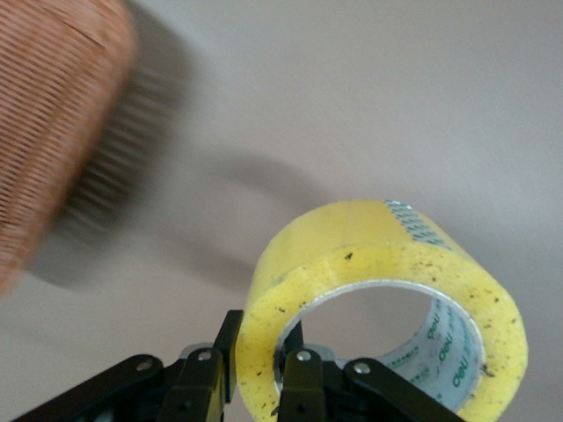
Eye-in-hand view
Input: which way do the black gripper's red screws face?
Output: the screws are silver, not red
Input: Distance from camera: which is greater, the spot at pixel column 433, row 289 or the spot at pixel column 139, row 100?
Output: the spot at pixel column 139, row 100
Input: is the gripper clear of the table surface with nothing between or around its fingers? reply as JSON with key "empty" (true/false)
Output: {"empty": false}
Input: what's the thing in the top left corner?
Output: a brown woven basket
Input: Is it more than 500 mm from the camera to the tape at column 378, row 300? Answer yes or no.
Output: no
